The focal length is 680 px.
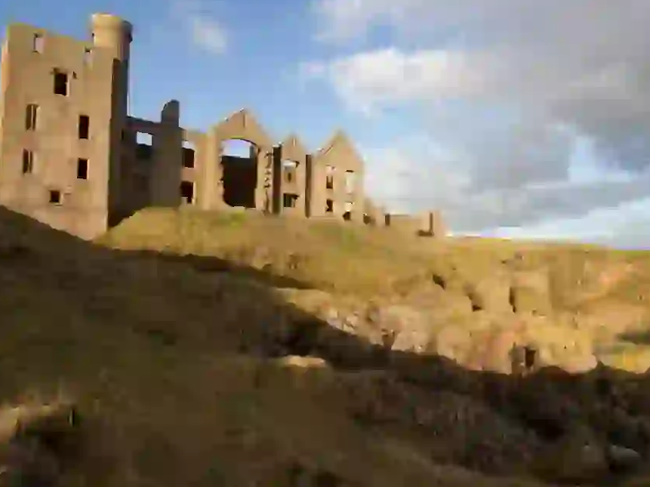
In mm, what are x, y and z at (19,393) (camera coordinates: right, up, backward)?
(-5186, -2560, -11962)

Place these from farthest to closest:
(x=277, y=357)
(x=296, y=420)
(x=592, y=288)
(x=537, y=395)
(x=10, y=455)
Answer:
1. (x=592, y=288)
2. (x=537, y=395)
3. (x=277, y=357)
4. (x=296, y=420)
5. (x=10, y=455)

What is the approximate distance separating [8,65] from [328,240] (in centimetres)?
2179

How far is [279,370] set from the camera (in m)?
18.6

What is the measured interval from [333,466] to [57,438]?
18.7 ft

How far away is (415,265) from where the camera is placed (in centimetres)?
4540

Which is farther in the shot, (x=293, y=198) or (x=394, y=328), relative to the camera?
(x=293, y=198)

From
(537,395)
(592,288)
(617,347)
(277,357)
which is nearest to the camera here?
(277,357)

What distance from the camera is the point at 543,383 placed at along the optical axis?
94.6 feet

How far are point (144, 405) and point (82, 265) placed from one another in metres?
13.3

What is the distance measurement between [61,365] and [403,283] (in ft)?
94.6

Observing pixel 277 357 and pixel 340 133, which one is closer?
pixel 277 357

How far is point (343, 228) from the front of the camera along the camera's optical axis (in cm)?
5119

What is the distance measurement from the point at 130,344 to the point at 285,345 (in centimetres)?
843

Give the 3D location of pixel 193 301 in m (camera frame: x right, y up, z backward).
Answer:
(-4.90, -2.19, -25.81)

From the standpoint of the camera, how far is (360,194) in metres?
61.8

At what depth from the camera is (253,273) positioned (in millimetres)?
38528

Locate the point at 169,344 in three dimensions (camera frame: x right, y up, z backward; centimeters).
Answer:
(-467, -305, -2086)

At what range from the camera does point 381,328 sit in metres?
29.2

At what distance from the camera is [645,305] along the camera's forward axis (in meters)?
70.6

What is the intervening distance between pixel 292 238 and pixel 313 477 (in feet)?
108

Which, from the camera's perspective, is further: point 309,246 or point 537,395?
point 309,246

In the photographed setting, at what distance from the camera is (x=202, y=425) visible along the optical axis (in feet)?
43.2
